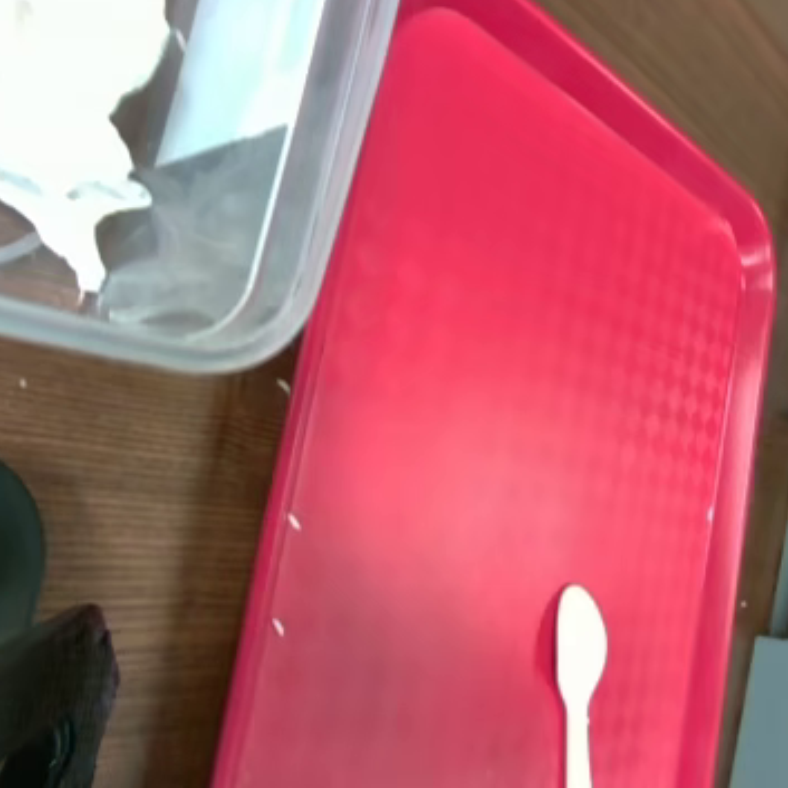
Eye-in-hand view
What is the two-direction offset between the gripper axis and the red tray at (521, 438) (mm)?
right by 22 mm, down by 81 mm

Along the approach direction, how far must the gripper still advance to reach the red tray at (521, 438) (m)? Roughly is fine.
0.19 m

